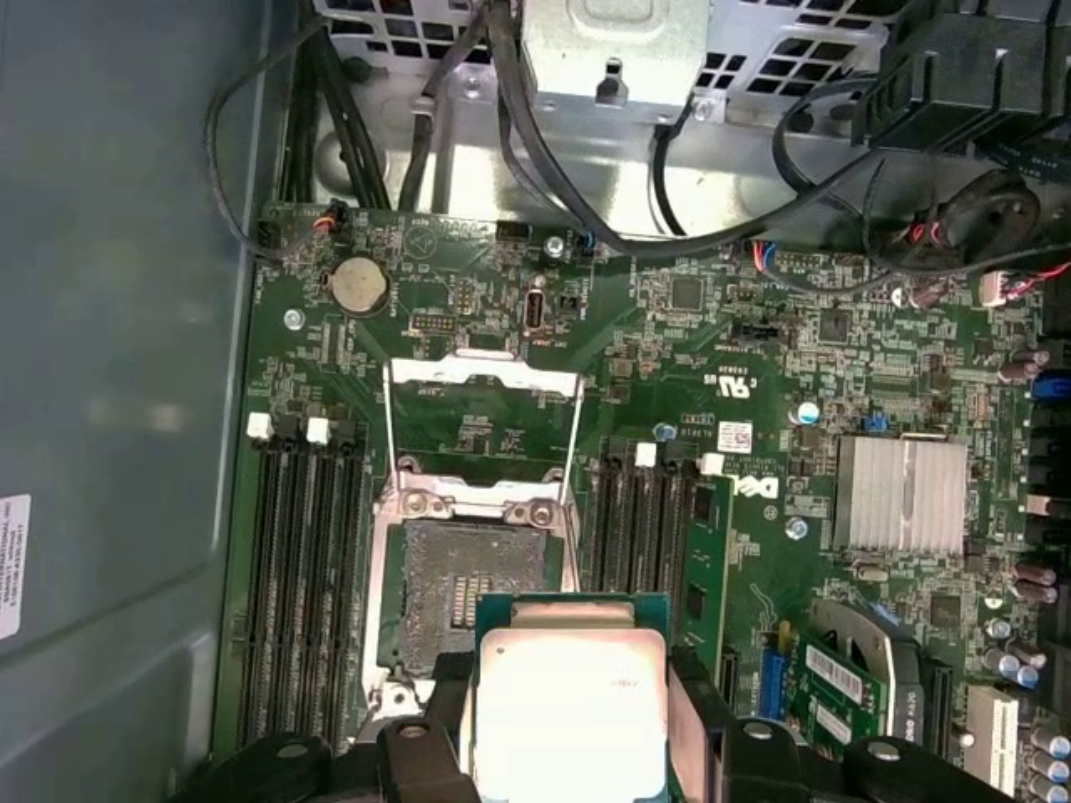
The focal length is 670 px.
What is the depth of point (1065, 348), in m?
0.249
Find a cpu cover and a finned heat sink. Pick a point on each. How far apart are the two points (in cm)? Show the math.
Cpu cover: pixel (487, 373), depth ~ 24.9 cm
Finned heat sink: pixel (904, 492), depth ~ 24.3 cm
Offset in the image plane ~ 16.0 cm
Depth offset = 24.9 - 24.3 = 0.6 cm
Total distance = sqrt(offset in the image plane**2 + depth offset**2) = sqrt(16.0**2 + 0.6**2) = 16.0 cm
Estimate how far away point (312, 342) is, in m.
0.247
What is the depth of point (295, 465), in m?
0.241
